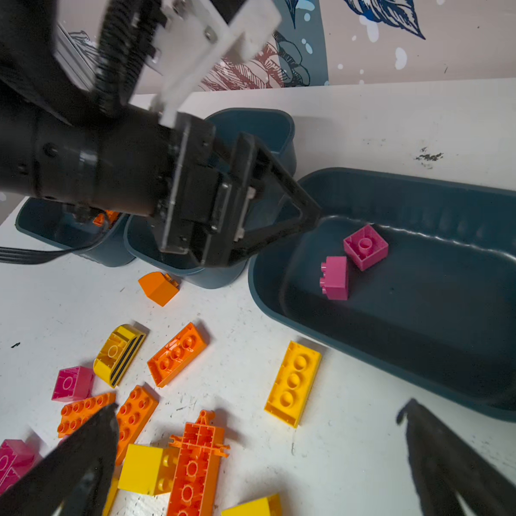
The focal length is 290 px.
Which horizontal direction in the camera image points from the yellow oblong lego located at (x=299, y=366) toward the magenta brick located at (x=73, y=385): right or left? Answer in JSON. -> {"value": "left"}
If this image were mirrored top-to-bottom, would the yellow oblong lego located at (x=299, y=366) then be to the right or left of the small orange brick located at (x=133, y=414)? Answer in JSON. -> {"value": "right"}
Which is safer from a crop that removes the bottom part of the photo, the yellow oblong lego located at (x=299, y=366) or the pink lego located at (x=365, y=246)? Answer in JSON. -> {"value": "the pink lego"}
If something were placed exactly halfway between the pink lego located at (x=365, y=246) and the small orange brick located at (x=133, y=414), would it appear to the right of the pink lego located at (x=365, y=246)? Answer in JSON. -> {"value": "no"}
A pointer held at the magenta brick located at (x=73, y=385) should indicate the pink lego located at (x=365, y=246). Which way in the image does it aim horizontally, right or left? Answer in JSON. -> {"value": "right"}
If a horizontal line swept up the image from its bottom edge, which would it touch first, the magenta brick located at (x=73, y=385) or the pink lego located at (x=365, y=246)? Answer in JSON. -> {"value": "the magenta brick"}
